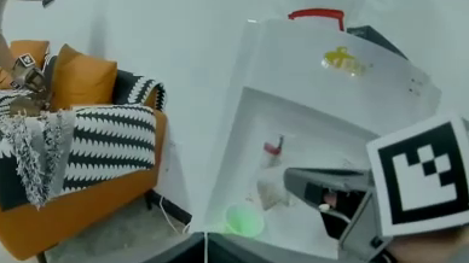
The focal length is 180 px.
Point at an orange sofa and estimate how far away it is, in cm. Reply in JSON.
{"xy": [63, 202], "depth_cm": 43.7}
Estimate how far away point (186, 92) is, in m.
0.683
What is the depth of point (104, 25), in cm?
81.4
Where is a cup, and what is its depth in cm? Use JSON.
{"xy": [243, 220], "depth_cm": 32.0}
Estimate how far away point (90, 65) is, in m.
0.674
